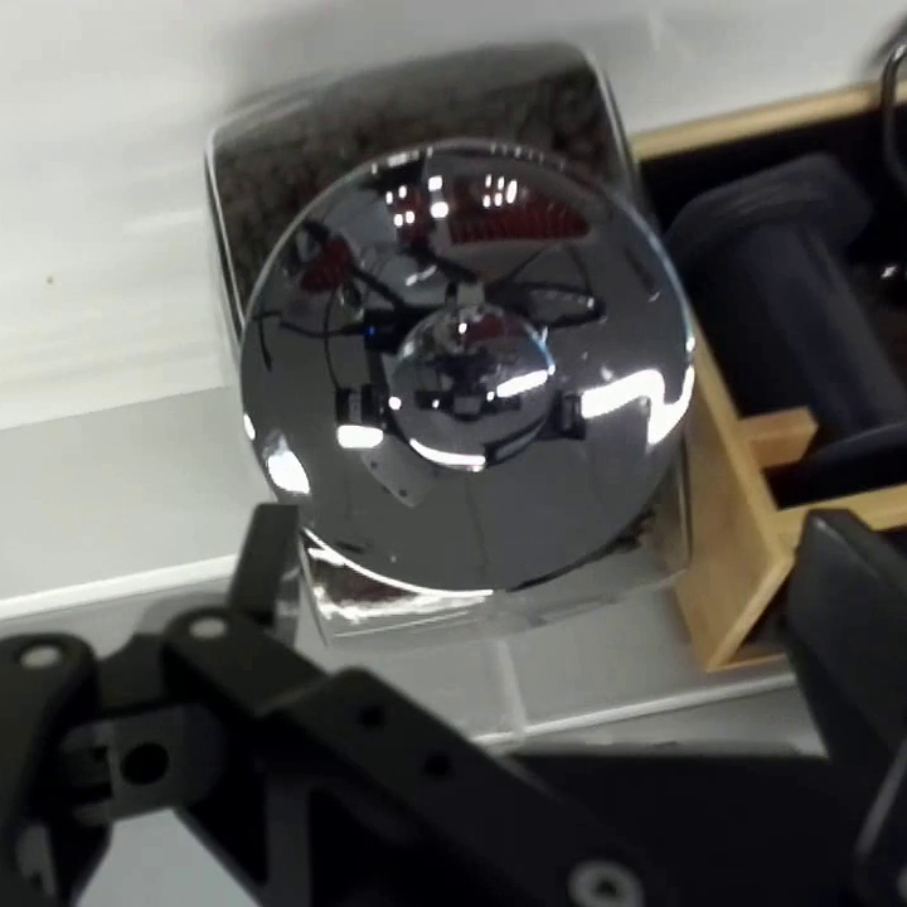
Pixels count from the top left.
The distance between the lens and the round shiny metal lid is 26.0 cm.
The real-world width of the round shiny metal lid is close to 12.4 cm.
